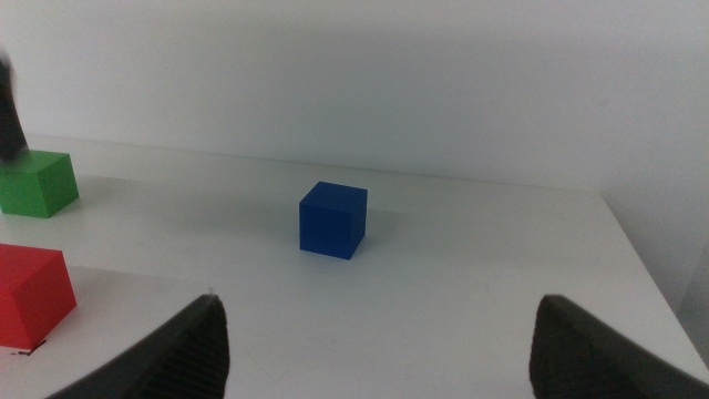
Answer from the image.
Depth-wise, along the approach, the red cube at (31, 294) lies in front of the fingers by nineteen centimetres.
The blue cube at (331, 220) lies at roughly forty-five centimetres from the camera.
